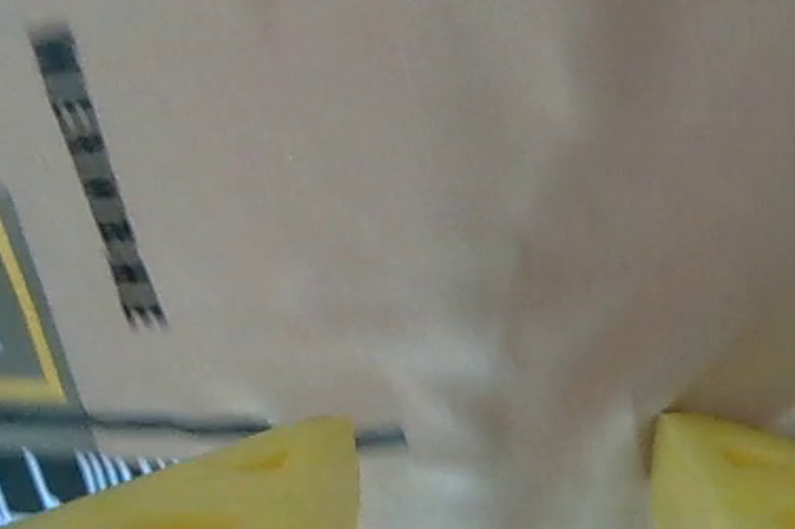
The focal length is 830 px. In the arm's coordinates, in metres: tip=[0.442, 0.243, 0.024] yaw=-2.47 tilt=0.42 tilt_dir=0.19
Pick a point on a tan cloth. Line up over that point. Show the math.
Tan cloth: at (595, 26)
Where the gripper would land: (532, 409)
Error right in the picture ≈ 0.007 m
Error up in the picture ≈ 0.048 m
Picture right, in the arm's axes = (cos(yaw), sin(yaw)) = (cos(-2.47), sin(-2.47)) = (-0.783, -0.622)
Picture up, in the arm's axes = (-sin(yaw), cos(yaw)) = (0.622, -0.783)
Move = error right × picture right + error up × picture up = 0.007 × (-0.783, -0.622) + 0.048 × (0.622, -0.783) = (0.024, -0.042) m
New position = tip + move = (0.442, 0.243) + (0.024, -0.042) = (0.466, 0.201) m
Distance to move = √(0.024² + (-0.042)²) = 0.048 m
Lined up before moving (within 0.02 m)? 0.048 ≥ 0.02, so no
